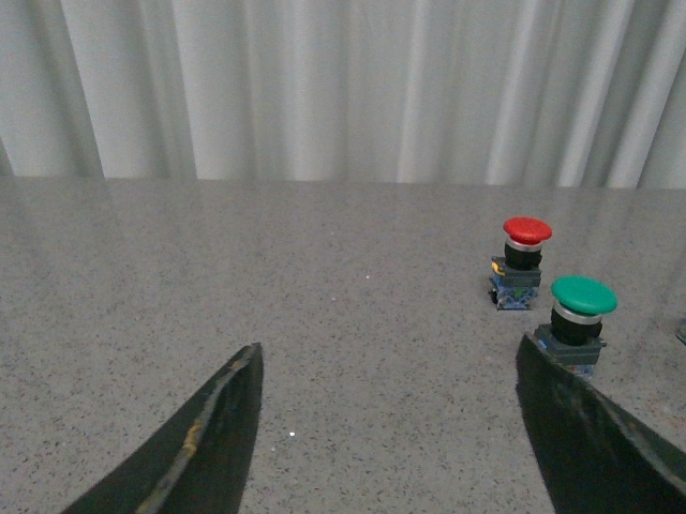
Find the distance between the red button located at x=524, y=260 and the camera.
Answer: 35.6 centimetres
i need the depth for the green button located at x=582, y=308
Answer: 26.0 centimetres
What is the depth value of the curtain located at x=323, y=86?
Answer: 63.1 centimetres
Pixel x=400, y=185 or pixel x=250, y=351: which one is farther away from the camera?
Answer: pixel x=400, y=185
